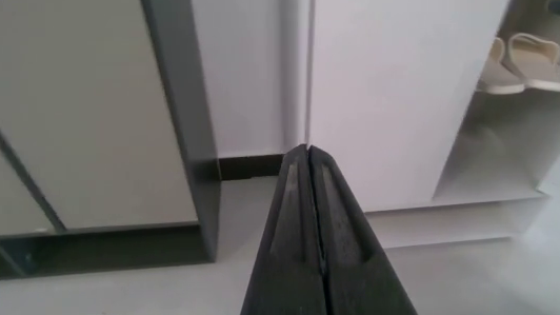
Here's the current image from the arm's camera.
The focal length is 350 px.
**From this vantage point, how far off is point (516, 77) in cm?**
42.3

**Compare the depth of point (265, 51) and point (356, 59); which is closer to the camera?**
point (356, 59)

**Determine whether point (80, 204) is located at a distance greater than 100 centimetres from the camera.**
No

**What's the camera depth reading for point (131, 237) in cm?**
55.4

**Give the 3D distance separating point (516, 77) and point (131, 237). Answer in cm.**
59.6

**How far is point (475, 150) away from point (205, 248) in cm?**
47.4

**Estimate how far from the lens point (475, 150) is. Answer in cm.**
58.2

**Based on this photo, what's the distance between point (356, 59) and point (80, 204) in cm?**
38.0

